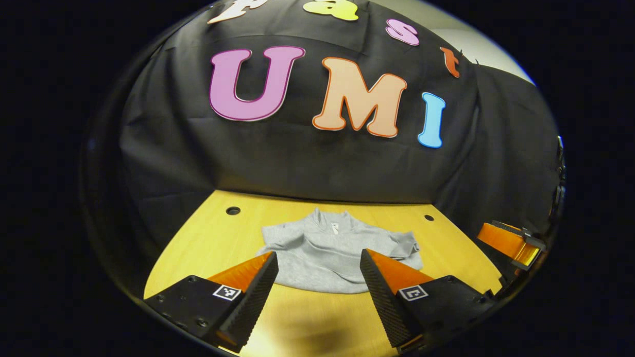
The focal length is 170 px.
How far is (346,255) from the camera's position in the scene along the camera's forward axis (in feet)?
1.185

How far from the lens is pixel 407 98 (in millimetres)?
491

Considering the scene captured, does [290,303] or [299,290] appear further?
[299,290]

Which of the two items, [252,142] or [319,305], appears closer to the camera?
[319,305]

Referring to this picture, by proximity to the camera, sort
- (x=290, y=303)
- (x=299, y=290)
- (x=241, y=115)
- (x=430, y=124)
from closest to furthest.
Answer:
(x=290, y=303) < (x=299, y=290) < (x=241, y=115) < (x=430, y=124)

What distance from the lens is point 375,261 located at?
0.116 metres

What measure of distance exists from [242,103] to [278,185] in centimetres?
35.6

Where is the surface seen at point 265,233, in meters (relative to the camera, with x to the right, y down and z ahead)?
(-0.139, 0.165, 0.399)

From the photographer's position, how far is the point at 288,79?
0.424 meters

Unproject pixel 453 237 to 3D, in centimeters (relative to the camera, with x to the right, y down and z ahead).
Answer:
(55.1, 26.8, 45.2)

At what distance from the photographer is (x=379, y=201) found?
664mm

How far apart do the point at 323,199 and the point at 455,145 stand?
71.1 cm

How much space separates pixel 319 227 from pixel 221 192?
43.2 cm

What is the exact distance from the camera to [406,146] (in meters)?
0.576

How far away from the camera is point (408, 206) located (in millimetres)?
683

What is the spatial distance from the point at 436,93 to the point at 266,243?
887 millimetres

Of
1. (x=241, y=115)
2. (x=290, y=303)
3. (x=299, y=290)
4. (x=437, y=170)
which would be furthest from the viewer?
(x=437, y=170)

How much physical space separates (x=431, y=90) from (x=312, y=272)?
84.3 cm

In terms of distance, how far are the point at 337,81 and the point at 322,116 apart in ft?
0.492

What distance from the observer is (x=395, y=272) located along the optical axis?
0.092m

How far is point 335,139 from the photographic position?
0.540 m

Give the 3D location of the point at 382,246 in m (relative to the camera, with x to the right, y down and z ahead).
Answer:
(0.185, 0.221, 0.408)
